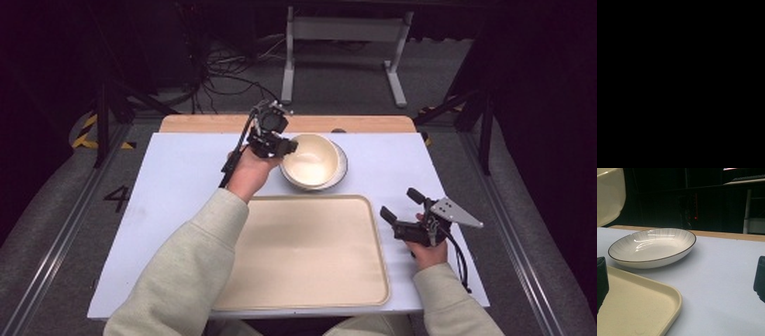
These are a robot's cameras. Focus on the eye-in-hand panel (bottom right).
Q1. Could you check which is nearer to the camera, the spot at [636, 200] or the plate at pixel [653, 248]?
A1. The plate at pixel [653, 248]

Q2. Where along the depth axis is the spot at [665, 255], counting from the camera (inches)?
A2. 12.2 in

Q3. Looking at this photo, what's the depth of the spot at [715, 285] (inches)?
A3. 8.8 in

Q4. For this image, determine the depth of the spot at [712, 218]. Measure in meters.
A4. 1.836 m

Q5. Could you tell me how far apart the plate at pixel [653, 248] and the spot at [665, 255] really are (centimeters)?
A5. 5.3 cm

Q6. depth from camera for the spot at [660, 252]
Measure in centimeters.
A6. 32.3 cm

